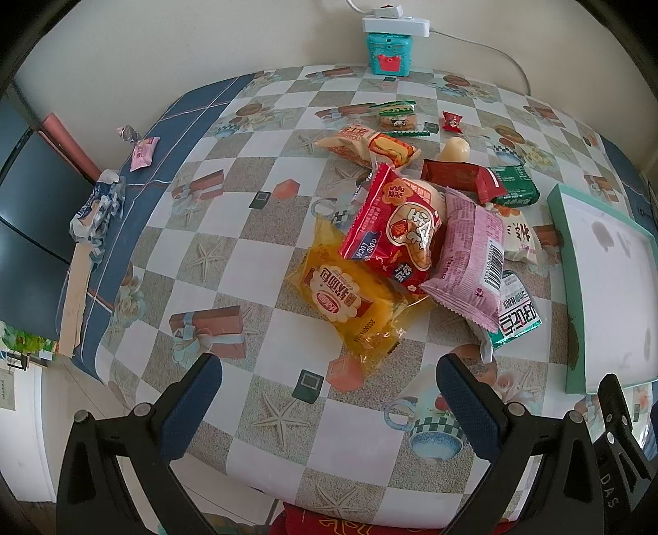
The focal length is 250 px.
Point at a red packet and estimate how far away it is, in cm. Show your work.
Pixel: (396, 223)
Edge pixels: (360, 209), (431, 243)
Size in the image = sqrt((431 - 360)^2 + (243 - 209)^2) = 79 px
Actual size: about 5.1 cm
Depth = focal length * actual size / size in the image = 250 * 5.1 / 79 = 16.1 cm
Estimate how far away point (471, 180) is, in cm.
18.0
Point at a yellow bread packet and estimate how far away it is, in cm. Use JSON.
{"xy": [369, 312], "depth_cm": 16.0}
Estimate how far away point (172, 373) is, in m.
0.213
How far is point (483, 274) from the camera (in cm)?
14.4
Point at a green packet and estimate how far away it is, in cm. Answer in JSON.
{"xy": [522, 190], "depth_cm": 19.7}
